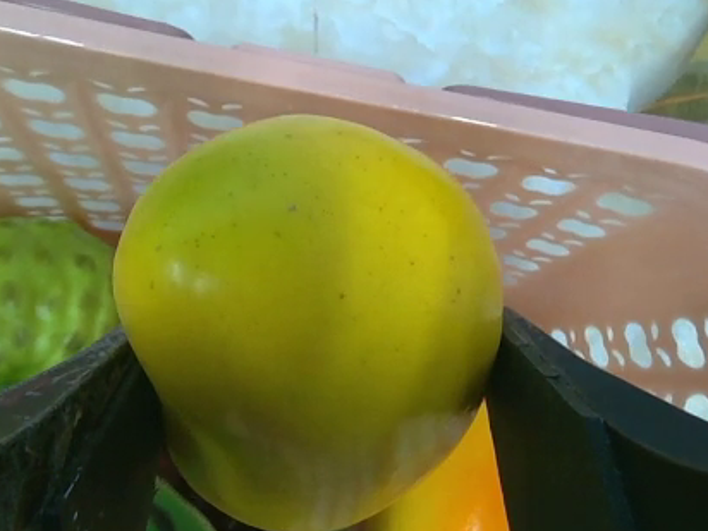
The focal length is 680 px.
Query: depth of the spot at pixel (427, 382)
[metres] Roughly is fine.
Result: 0.11
Query: Say which is nearer to the lens: the spot at pixel (124, 251) or the spot at pixel (502, 439).
Result: spot at pixel (124, 251)
Query: How distant is the spot at pixel (277, 201) from the spot at pixel (502, 439) in metres? Roughly is fine.
Result: 0.07
Query: Work out how far the spot at pixel (277, 201) is from the camera's viewpoint. [metres] Roughly is fine.
Result: 0.10
Query: So how far is the spot at pixel (91, 317) from the spot at pixel (124, 251) in metres? Roughly is fine.
Result: 0.13
Query: The spot at pixel (427, 382) to the spot at pixel (457, 476), how far in metres? Roughly is fine.
Result: 0.16
Query: Tell which is farther away: the spot at pixel (616, 18) or the spot at pixel (91, 317).
Result: spot at pixel (616, 18)
